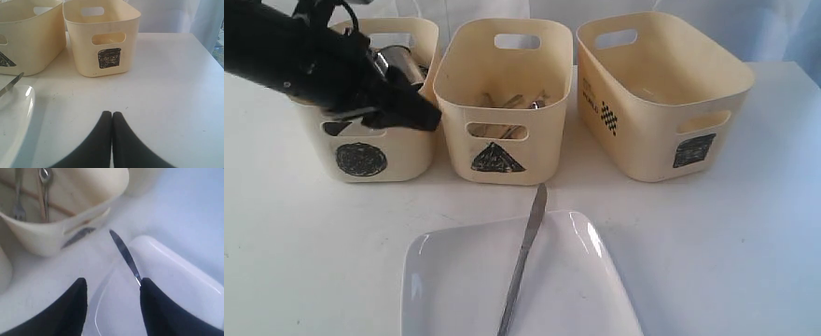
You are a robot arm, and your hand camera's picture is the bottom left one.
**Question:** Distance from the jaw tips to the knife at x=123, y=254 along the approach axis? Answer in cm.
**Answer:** 21.4 cm

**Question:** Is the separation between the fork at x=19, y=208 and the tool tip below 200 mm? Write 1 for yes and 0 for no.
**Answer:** 0

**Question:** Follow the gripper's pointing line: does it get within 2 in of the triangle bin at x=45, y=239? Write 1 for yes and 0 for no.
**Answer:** 0

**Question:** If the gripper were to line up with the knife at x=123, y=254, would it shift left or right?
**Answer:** right

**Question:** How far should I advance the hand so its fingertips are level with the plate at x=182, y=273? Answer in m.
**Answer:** 0.210 m

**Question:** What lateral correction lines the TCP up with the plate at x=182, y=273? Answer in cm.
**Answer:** 14.3 cm right

